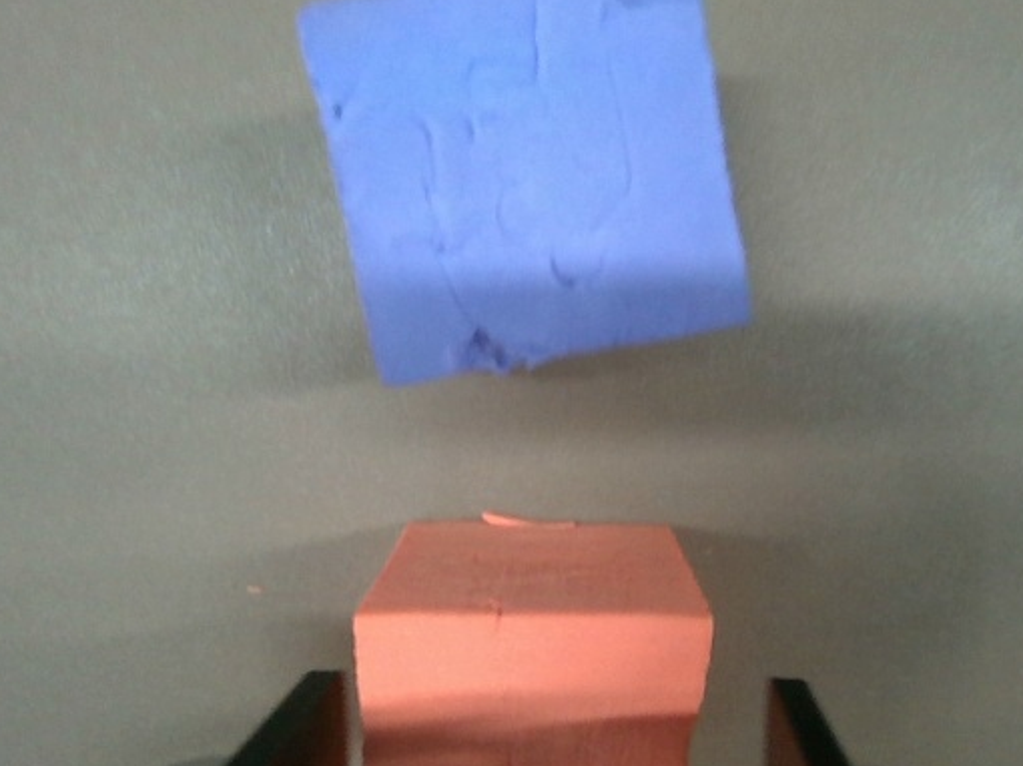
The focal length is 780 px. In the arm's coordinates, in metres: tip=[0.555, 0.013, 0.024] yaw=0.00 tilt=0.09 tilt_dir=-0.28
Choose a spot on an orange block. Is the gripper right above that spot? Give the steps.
Orange block: at (530, 656)
Spot straight below the gripper: (557, 727)
Gap right in the picture ≈ -0.005 m
Gap up in the picture ≈ 0.028 m
Picture right, in the arm's axes = (cos(yaw), sin(yaw)) = (cos(0.00), sin(0.00)) = (1.000, 0.000)
Picture up, in the arm's axes = (-sin(yaw), cos(yaw)) = (0.000, 1.000)
Move = gap right × picture right + gap up × picture up = -0.005 × (1.000, 0.000) + 0.028 × (0.000, 1.000) = (-0.005, 0.028) m
Target = tip + move = (0.555, 0.013) + (-0.005, 0.028) = (0.550, 0.041) m
Distance to move = √((-0.005)² + 0.028²) = 0.028 m
Lined up (within 0.02 m)? 0.028 ≥ 0.02, so no
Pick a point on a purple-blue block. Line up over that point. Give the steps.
Purple-blue block: at (526, 143)
Spot straight below the gripper: (557, 727)
Gap right in the picture ≈ -0.003 m
Gap up in the picture ≈ 0.111 m
Picture right, in the arm's axes = (cos(yaw), sin(yaw)) = (cos(0.00), sin(0.00)) = (1.000, 0.000)
Picture up, in the arm's axes = (-sin(yaw), cos(yaw)) = (0.000, 1.000)
Move = gap right × picture right + gap up × picture up = -0.003 × (1.000, 0.000) + 0.111 × (0.000, 1.000) = (-0.003, 0.111) m
Target = tip + move = (0.555, 0.013) + (-0.003, 0.111) = (0.552, 0.124) m
Distance to move = √((-0.003)² + 0.111²) = 0.111 m
Lined up before moving (within 0.02 m)? 0.111 ≥ 0.02, so no
